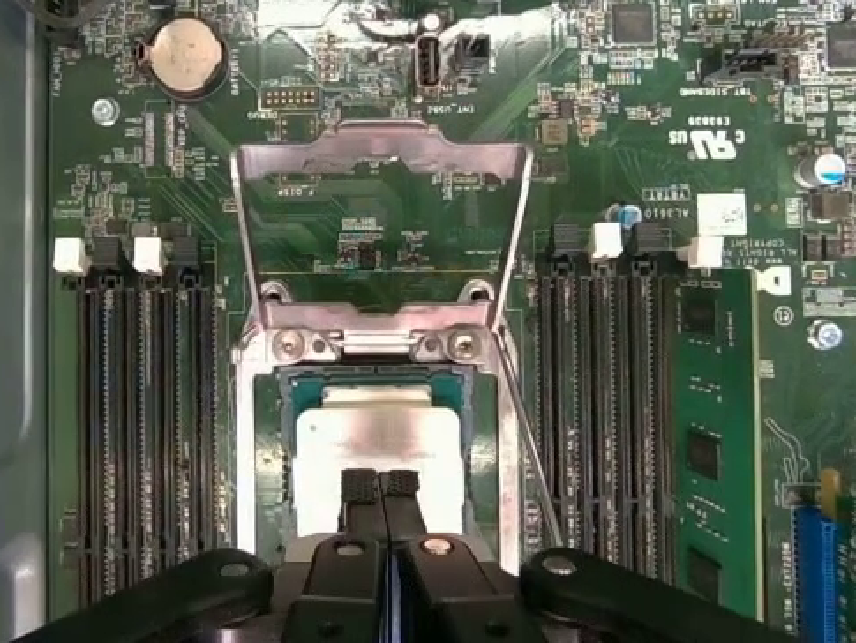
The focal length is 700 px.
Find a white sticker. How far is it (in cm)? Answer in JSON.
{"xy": [722, 214], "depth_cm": 18.8}
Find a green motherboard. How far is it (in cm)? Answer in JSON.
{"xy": [706, 332], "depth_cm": 16.8}
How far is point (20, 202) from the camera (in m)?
0.184
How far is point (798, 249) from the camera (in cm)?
18.7
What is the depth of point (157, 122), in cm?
19.4
